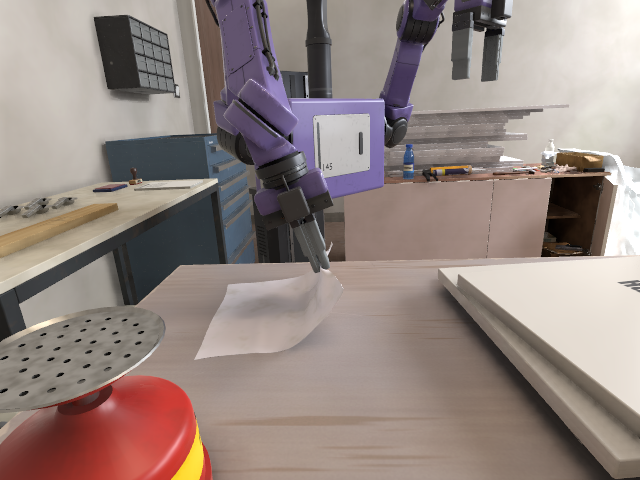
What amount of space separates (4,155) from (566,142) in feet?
13.67

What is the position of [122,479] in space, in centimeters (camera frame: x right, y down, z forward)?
(-11.6, 14.1, 22.2)

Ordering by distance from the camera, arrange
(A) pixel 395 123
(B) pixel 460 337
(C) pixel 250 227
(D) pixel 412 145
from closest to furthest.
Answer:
(B) pixel 460 337 → (A) pixel 395 123 → (D) pixel 412 145 → (C) pixel 250 227

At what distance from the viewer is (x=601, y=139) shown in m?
3.57

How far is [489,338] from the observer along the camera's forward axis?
47.4cm

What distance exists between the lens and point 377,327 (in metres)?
0.51

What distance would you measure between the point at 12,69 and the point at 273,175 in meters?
1.33

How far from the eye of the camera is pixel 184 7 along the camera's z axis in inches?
100.33

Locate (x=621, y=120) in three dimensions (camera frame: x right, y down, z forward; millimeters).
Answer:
(2798, -1109, 3512)

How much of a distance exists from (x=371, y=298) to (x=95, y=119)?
5.416 ft

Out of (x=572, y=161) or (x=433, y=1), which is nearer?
(x=433, y=1)

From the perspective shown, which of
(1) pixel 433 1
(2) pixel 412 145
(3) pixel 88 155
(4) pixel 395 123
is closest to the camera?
(1) pixel 433 1

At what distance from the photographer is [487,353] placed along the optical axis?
444mm

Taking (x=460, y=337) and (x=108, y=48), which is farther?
(x=108, y=48)

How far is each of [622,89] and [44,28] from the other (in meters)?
4.32

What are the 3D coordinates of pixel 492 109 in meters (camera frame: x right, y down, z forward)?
(1.014, -0.767, 2.225)

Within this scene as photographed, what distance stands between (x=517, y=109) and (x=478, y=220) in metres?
0.68

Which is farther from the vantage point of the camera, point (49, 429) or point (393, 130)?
point (393, 130)

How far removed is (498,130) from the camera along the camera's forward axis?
2301 millimetres

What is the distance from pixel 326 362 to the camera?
0.44m

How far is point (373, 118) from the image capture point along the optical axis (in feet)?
3.31

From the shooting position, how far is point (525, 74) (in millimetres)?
3437

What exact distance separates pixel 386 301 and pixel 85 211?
0.83m
